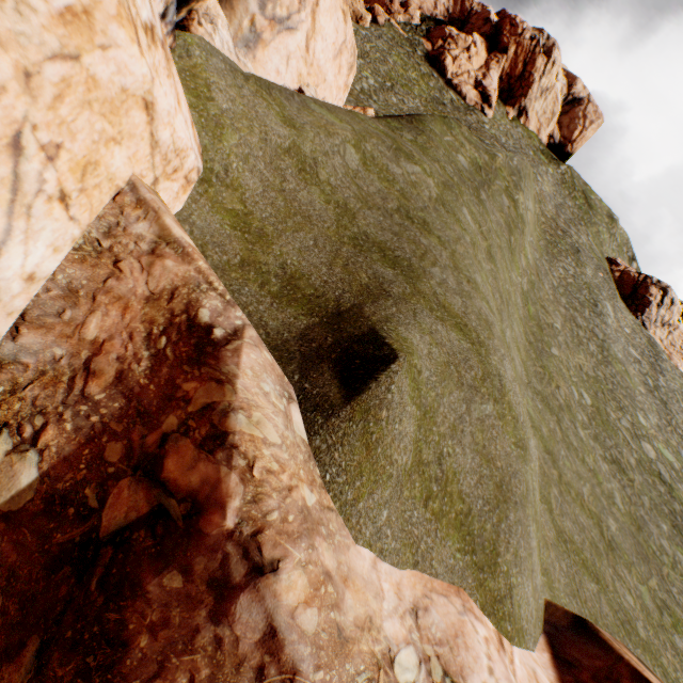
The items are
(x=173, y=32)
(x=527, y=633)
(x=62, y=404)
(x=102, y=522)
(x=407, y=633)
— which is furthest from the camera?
(x=173, y=32)

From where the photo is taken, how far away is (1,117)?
361 cm

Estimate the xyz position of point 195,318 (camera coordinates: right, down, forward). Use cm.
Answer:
(-242, -38, 568)

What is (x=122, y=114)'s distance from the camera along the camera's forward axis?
532 cm

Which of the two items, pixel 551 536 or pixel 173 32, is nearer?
pixel 173 32

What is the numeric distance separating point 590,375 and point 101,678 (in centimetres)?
2943

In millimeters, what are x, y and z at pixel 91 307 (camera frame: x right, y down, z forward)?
(-3833, -515, 5230)

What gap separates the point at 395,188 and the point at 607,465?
18391 millimetres

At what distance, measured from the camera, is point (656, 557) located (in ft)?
52.2

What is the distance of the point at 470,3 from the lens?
54438mm

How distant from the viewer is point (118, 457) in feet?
15.2

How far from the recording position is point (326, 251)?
9727 millimetres

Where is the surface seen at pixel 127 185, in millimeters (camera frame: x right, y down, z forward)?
(-3769, -2754, 6016)

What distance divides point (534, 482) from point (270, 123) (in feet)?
44.5

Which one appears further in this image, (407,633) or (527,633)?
(527,633)

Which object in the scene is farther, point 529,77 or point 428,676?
point 529,77

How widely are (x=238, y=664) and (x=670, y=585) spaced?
20786 mm

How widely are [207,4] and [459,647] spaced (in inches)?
650

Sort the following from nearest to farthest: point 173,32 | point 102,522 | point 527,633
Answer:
point 102,522 → point 527,633 → point 173,32

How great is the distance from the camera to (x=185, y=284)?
5844 millimetres

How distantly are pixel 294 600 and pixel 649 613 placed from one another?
1694 cm

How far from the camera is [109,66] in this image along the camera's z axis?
4742mm

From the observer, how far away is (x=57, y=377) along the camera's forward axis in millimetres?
4766
